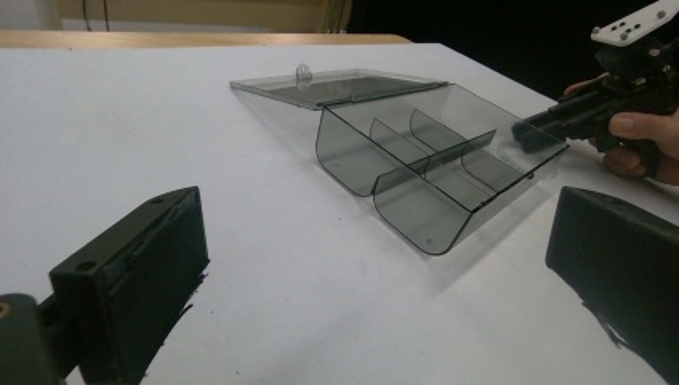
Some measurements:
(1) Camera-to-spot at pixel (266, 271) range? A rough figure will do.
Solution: Roughly 18 centimeters
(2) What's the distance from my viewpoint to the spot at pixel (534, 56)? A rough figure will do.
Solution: Roughly 101 centimeters
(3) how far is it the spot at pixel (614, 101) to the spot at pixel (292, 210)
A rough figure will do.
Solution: Roughly 34 centimeters
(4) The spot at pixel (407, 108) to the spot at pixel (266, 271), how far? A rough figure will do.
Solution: Roughly 21 centimeters
